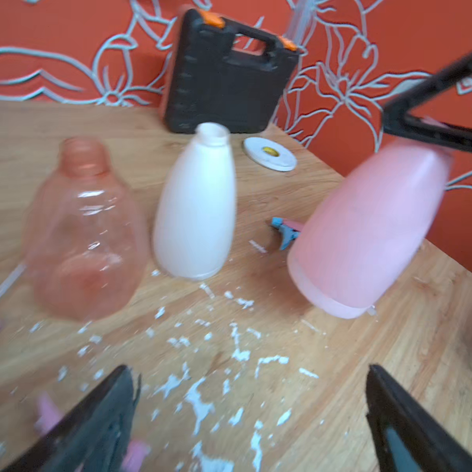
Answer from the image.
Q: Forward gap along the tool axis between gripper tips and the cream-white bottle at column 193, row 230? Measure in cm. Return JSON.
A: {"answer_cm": 15.4}
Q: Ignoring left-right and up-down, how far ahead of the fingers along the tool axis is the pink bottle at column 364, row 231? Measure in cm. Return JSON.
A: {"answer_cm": 10.7}
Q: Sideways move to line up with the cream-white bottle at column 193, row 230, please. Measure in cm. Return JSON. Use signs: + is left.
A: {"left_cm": 5.3}
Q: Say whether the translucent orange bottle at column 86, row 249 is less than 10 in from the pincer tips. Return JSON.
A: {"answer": true}
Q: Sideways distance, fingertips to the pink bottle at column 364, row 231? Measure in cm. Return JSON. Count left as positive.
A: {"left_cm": -8.1}
